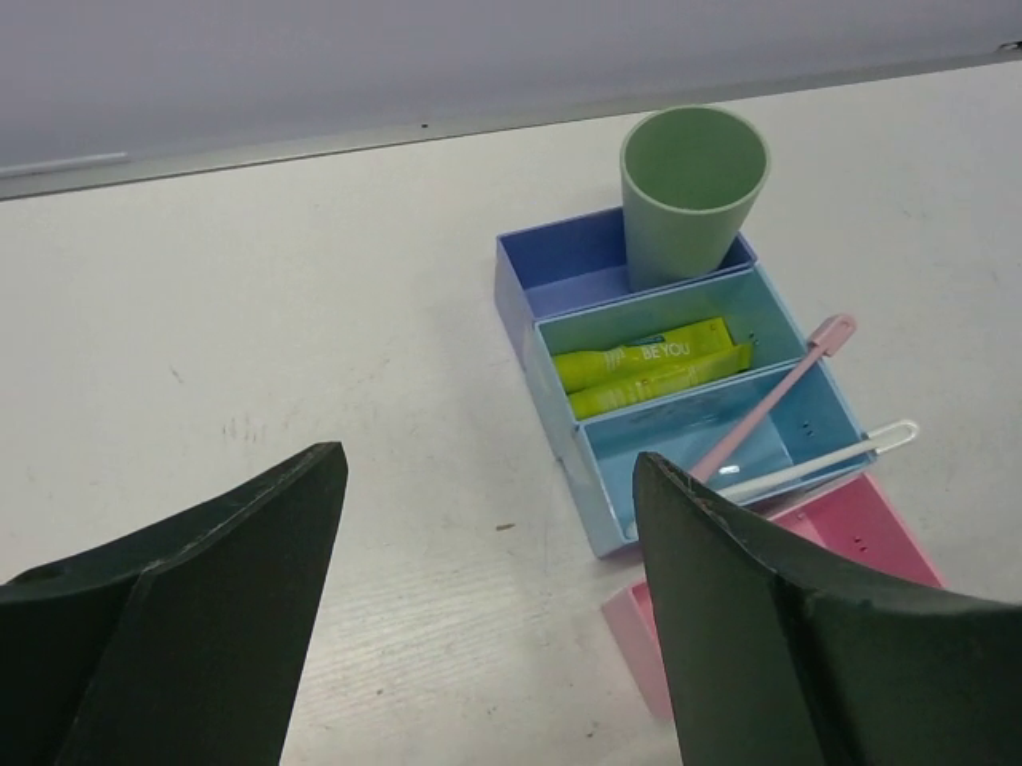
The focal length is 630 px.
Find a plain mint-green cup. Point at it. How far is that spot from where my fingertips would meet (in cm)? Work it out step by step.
Where the fingertips would meet: at (486, 462), depth ≈ 14.9 cm
Plain mint-green cup: at (693, 160), depth ≈ 41.4 cm
Forward = object depth - fingertip depth = 41.4 - 14.9 = 26.5 cm
Right of the fingertips ≈ 12.8 cm
Down from the fingertips ≈ -16.9 cm
Straight-line distance = sqrt(forward^2 + right^2 + down^2) = sqrt(26.5^2 + 12.8^2 + (-16.9)^2) = 33.9 cm
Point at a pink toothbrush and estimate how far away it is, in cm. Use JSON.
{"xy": [835, 331], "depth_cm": 39.0}
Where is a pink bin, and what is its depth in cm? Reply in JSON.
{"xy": [853, 522], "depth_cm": 39.0}
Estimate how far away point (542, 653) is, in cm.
38.2
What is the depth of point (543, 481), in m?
0.431
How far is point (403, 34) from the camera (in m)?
0.521
